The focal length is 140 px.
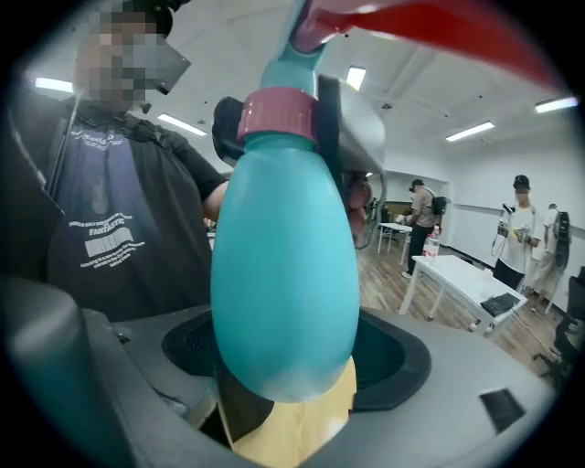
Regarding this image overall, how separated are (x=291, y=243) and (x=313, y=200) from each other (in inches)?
1.53

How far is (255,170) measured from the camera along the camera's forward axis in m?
0.11

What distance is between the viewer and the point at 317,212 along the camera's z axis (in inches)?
4.00

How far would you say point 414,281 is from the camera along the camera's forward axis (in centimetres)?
111.3

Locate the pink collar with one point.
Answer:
(279,114)

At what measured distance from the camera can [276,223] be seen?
0.11 meters

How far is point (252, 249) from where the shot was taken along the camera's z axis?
110 millimetres

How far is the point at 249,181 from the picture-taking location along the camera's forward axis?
10.6 centimetres

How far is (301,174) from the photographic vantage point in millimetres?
102

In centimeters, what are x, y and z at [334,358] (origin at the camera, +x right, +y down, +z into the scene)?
(3.3, 9.3, 7.9)

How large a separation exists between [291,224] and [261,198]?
0.03 meters

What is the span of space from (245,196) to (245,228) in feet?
0.08

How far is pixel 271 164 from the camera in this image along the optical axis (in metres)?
0.10

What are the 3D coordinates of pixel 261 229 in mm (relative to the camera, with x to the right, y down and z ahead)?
(-20, -2, 104)
